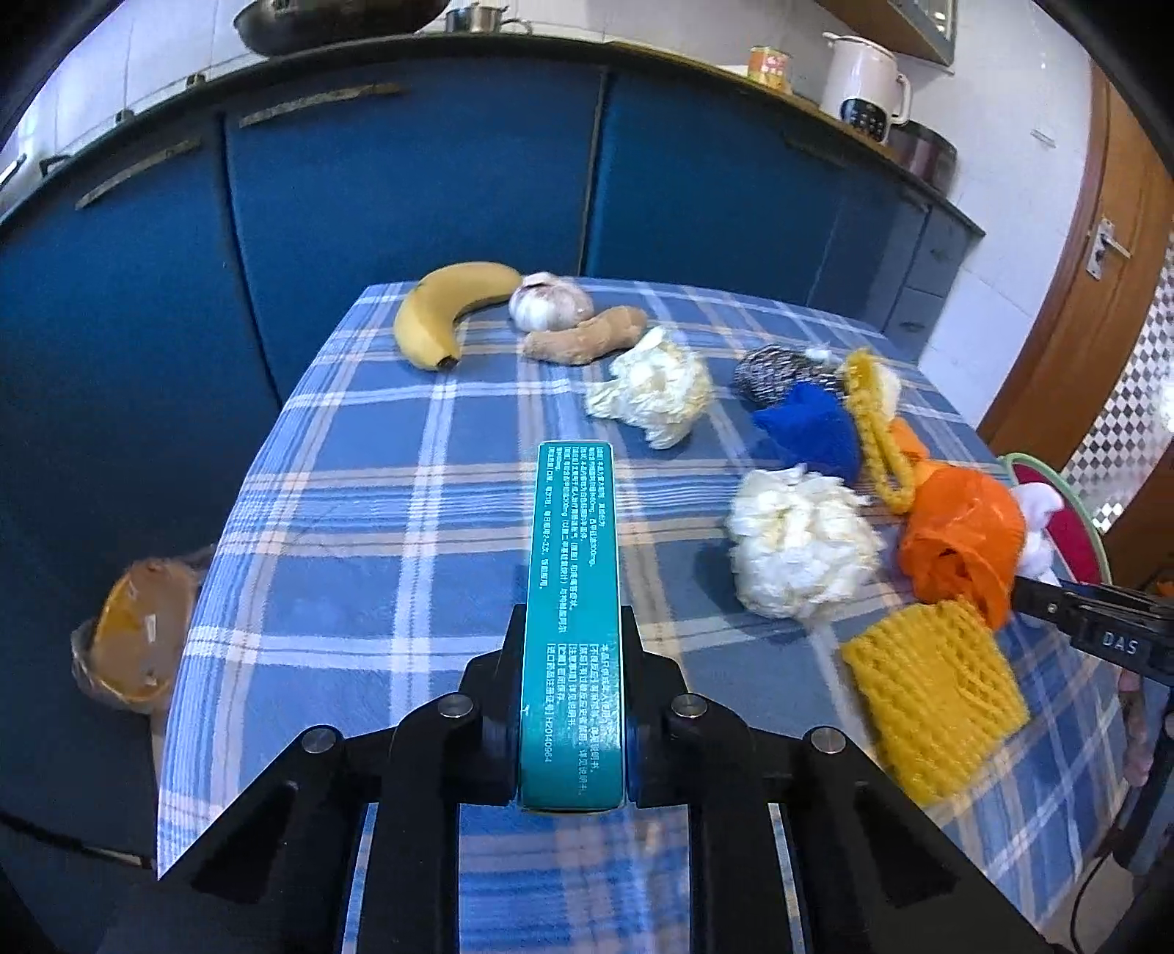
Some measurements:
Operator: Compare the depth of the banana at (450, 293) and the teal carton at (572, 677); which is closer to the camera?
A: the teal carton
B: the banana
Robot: A
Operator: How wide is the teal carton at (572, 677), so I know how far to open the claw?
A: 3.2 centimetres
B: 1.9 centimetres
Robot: B
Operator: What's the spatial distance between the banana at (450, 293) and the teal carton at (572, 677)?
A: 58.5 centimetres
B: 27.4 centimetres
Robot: B
